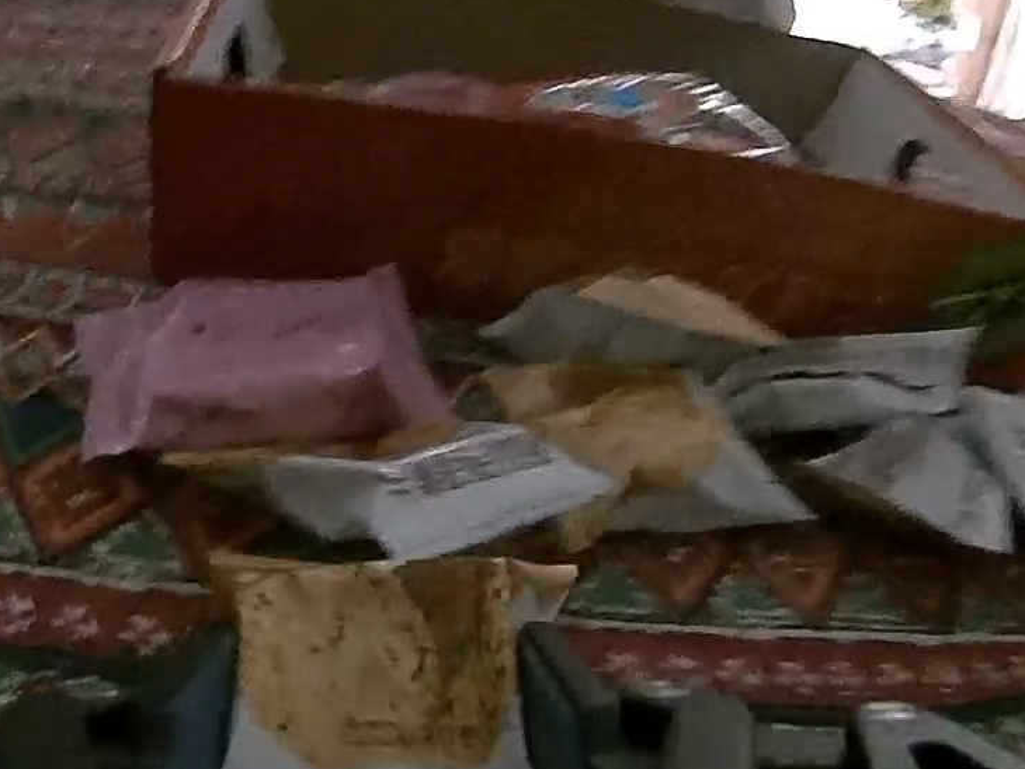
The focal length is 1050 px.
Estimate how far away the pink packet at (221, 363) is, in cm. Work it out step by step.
Physical size: about 8.8 cm
Edges: (87, 373), (419, 349)
Size in the image = sqrt((419 - 87)^2 + (373 - 349)^2) = 333 px
Distance from the camera = focal length * physical size / size in the image = 1050 * 8.8 / 333 = 27.7 cm
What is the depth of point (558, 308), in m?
0.280
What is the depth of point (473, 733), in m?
0.135
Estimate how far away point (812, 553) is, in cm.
25.9
